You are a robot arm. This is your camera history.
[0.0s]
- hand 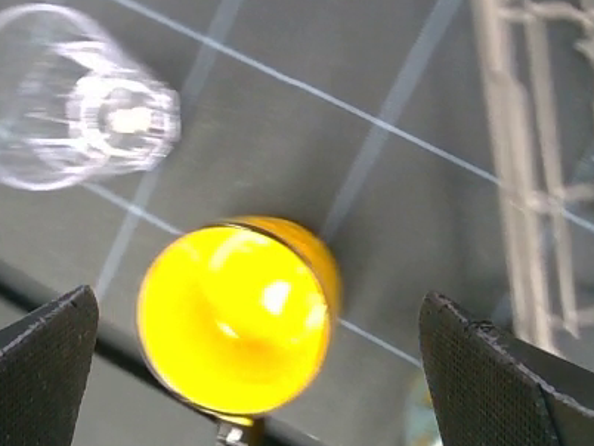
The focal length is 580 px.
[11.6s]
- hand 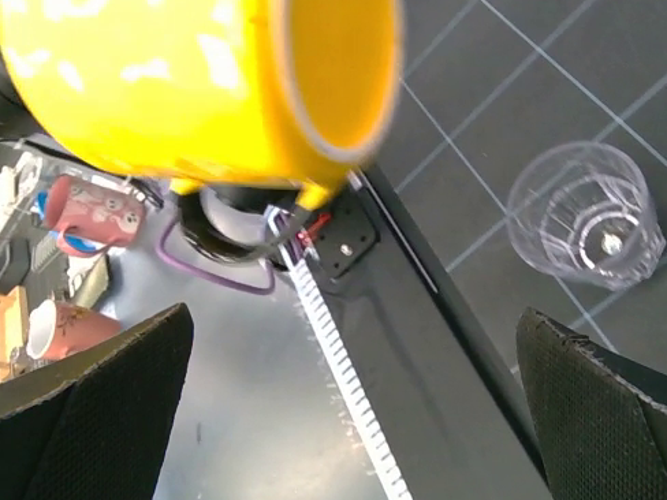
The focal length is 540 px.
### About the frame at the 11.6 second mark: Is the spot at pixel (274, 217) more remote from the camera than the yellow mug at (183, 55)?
Yes

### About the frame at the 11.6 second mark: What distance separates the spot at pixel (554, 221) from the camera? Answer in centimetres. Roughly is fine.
40

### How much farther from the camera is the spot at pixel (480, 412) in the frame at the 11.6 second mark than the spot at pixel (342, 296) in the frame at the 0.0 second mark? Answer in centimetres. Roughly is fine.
8

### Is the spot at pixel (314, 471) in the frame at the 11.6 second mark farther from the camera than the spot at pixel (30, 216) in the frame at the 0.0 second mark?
Yes

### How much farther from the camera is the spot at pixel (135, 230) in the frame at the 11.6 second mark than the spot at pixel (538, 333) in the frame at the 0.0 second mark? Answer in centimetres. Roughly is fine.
64

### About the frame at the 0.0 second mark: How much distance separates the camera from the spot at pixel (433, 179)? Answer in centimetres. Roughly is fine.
32

